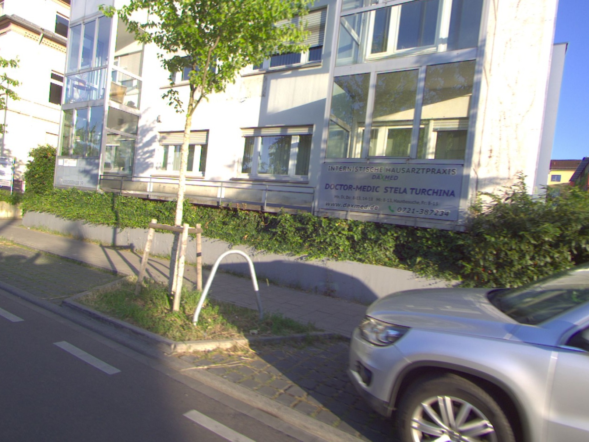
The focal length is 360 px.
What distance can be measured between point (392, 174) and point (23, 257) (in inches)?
328

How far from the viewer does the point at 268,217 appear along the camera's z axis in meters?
8.79

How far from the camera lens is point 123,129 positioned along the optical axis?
1399 cm

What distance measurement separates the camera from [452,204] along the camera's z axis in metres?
6.51

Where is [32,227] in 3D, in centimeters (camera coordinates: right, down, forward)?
(-960, 23, 1315)

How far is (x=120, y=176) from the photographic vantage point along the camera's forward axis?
1410 cm

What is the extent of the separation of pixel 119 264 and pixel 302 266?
163 inches

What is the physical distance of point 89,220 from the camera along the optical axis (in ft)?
36.1

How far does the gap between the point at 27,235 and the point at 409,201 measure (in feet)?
37.5

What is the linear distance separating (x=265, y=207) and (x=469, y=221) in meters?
4.47

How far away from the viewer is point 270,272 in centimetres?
776

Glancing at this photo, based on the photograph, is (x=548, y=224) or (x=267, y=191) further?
(x=267, y=191)

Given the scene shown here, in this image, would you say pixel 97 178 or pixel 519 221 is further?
pixel 97 178

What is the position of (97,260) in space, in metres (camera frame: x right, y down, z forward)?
(-4.56, 0.89, 8.33)

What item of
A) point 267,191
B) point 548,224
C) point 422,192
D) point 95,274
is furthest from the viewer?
point 267,191

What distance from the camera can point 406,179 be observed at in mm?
6933

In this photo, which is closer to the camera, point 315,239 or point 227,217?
point 315,239

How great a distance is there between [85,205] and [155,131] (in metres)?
3.41

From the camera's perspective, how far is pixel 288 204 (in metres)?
8.29

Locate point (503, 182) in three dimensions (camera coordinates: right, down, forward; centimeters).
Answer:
(417, -73, 736)

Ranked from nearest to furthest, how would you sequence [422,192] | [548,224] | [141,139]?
[548,224], [422,192], [141,139]

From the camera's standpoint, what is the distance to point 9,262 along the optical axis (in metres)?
7.47

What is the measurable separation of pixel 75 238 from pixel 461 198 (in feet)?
37.4
